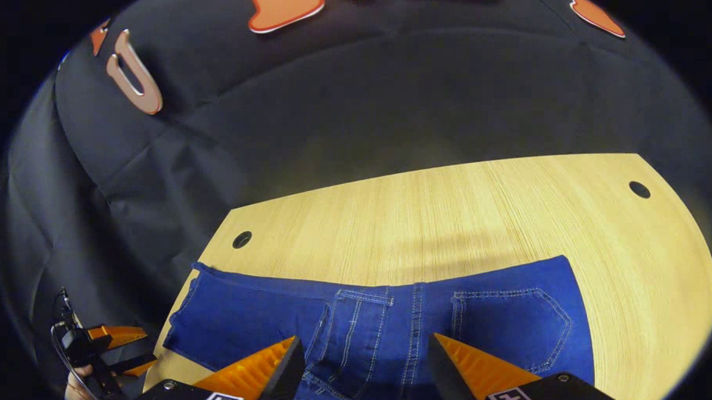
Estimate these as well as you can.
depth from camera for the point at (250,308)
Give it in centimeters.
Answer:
35.3
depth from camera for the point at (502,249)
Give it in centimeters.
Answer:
29.7
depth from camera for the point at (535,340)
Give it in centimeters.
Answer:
14.9
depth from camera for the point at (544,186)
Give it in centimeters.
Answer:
35.9
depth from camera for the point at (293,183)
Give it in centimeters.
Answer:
58.5
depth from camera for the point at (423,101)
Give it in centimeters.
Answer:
38.2
